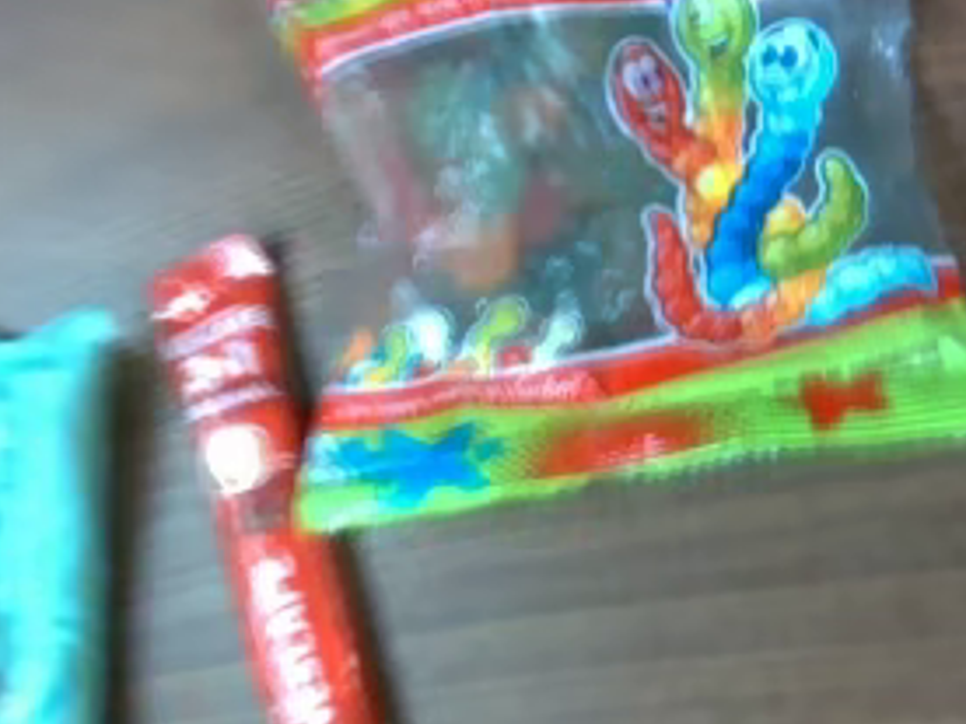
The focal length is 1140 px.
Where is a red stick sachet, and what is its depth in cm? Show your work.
Location: (218, 299)
Edges: (229, 572), (331, 546)
Size in the image = √((331 - 229)² + (572 - 546)²) = 105 px
Real size ≈ 2.6 cm
Depth = focal length × real size / size in the image = 1140 × 2.6 / 105 = 28.2 cm
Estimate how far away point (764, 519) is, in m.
0.233
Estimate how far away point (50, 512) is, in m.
0.282
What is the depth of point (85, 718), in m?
0.294
